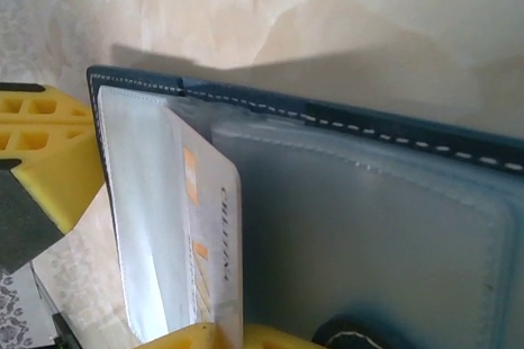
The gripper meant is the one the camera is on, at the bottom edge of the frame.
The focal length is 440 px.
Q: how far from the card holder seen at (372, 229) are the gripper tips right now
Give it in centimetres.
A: 4.1cm
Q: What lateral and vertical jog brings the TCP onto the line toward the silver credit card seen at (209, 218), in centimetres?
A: Left 0.4cm, up 2.5cm
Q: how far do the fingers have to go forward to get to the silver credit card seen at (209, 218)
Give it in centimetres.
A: 1.0cm
